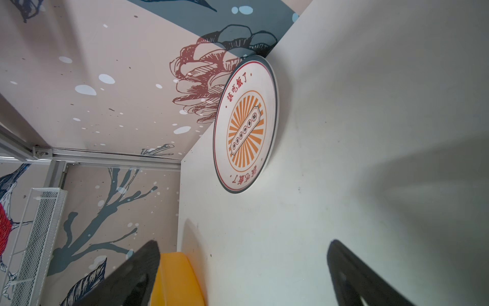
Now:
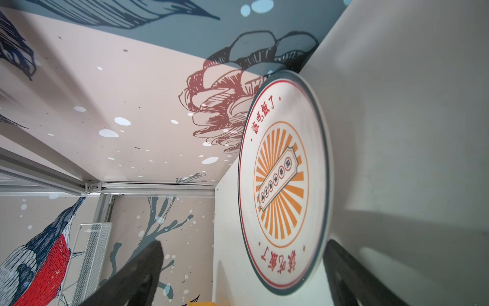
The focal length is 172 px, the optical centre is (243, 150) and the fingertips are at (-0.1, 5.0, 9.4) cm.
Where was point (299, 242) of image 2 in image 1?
[259, 158]
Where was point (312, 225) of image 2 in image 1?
[267, 143]
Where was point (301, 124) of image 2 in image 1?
[264, 91]
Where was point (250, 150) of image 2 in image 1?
[225, 114]
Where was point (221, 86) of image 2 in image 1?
[207, 60]
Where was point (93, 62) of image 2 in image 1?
[98, 19]
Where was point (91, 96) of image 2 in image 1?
[84, 49]
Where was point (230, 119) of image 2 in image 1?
[209, 90]
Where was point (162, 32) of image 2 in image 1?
[171, 10]
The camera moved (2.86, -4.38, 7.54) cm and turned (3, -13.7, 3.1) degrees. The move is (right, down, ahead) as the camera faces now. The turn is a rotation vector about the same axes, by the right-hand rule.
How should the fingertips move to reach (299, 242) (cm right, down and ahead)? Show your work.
Same point in image 1: (259, 158)
Lens distortion: small
Without the rotation = (259, 158) rotated by (-3, 13.7, -3.1) degrees = (303, 166)
Parallax in y = 166 − 242 = -76 px
Pixels from centre = 166 − 150 = 16 px
Depth = (focal length × move down − pixels from centre × move ahead) ÷ parallax = (172 × (-4.38) − 16 × 7.54) ÷ (-76) = (-753.36 − 120.64) ÷ (-76) = -874 ÷ (-76) = 11.5 cm
Right of the camera ≈ 3.7 cm
Down from the camera ≈ 5.8 cm
From the fingertips = (right, down, depth) − fingertips = (3.7, 5.8, 11.5) − (-0.1, 5.0, 9.4) = (3.8, 0.8, 2.1) cm
Would closing now pinch that exact spot? maybe
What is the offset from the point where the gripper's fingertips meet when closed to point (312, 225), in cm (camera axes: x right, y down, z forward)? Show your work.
Same point in image 1: (267, 143)
Lens distortion: small, but non-square pixels can throw off triangulation
Estimated depth ≈ 10.7 cm
Right of the camera ≈ 4.3 cm
Down from the camera ≈ 4.4 cm
From the fingertips = (right, down, depth) − fingertips = (4.3, 4.4, 10.7) − (-0.1, 5.0, 9.4) = (4.4, -0.6, 1.3) cm
Would closing now pinch that exact spot? maybe
